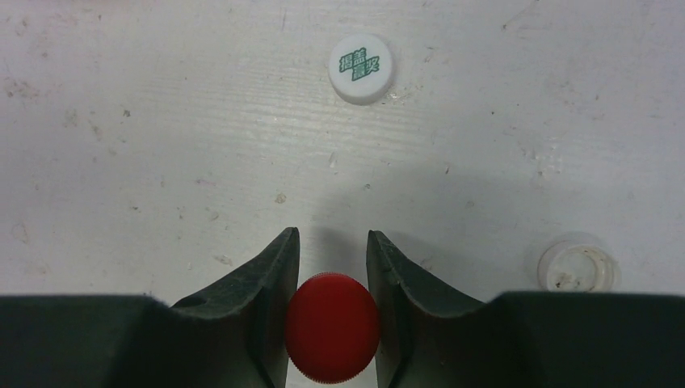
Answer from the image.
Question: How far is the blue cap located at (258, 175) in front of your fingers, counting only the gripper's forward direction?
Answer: Not found

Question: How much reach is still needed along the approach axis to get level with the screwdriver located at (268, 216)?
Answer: Screwdriver not found

